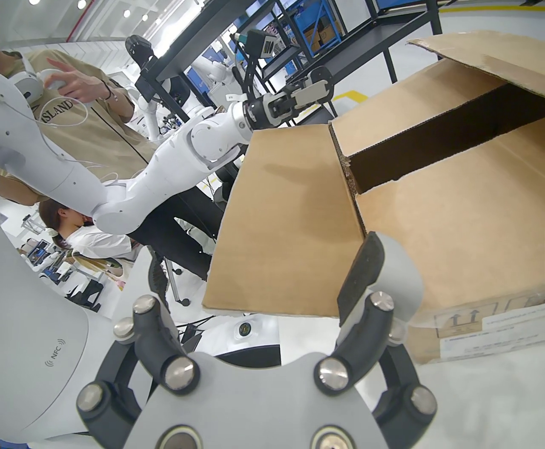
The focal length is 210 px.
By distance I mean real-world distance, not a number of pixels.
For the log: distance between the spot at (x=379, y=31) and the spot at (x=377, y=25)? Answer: around 9.5 cm
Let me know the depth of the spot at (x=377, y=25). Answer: around 70.3 cm
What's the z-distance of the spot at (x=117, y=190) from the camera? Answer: around 50.6 cm
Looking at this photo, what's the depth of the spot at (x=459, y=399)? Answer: around 17.9 cm
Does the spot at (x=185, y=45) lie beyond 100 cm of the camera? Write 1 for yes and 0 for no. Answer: 0
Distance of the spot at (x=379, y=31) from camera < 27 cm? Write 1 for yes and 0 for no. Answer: 0
